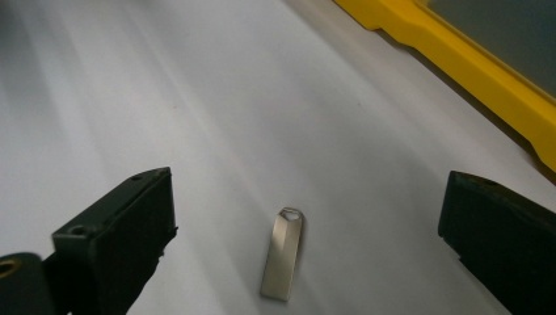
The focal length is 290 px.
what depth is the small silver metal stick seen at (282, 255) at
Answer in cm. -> 12.4
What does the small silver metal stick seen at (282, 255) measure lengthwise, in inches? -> 1.5
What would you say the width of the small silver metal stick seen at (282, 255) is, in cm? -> 1.3
